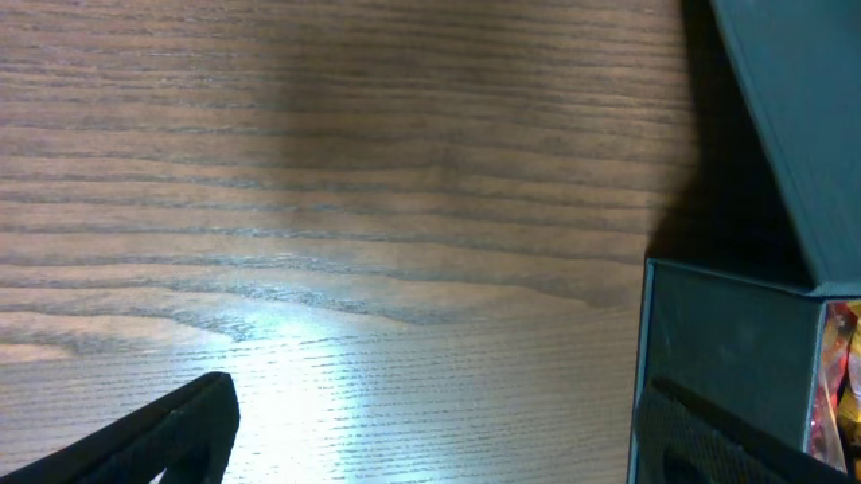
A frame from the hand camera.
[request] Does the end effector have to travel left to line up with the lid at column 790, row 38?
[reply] No
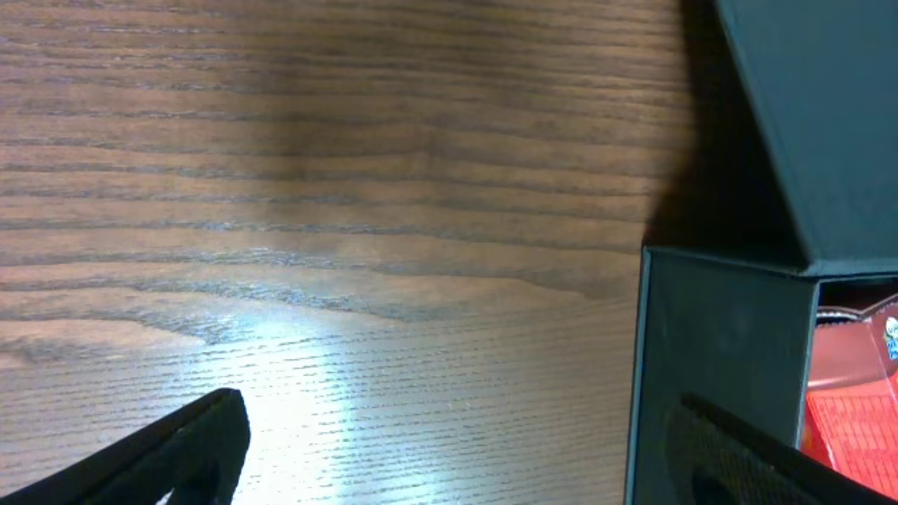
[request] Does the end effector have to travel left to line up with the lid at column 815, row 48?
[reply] No
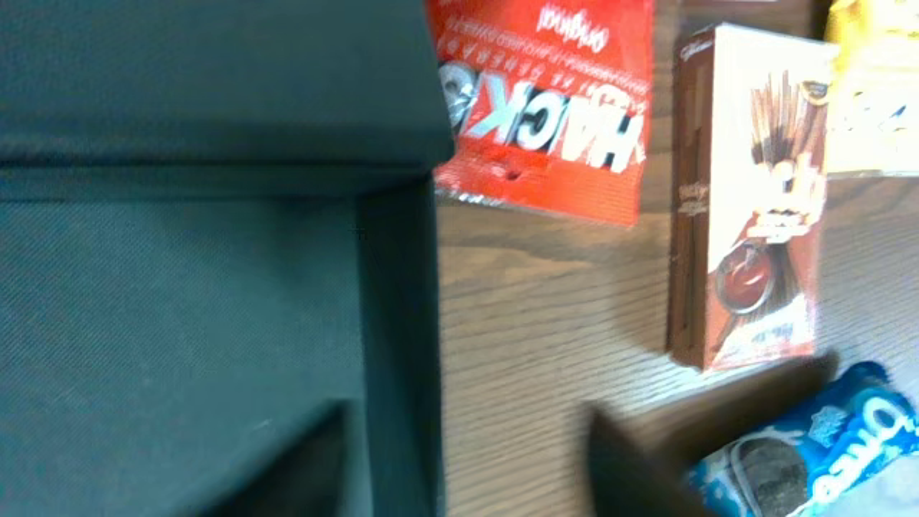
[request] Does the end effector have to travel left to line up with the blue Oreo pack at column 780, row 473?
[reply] No
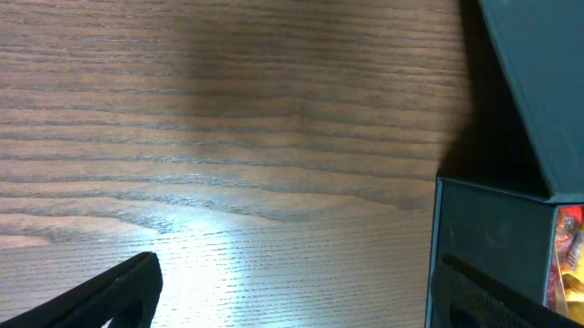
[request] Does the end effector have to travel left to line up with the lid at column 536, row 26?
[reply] No
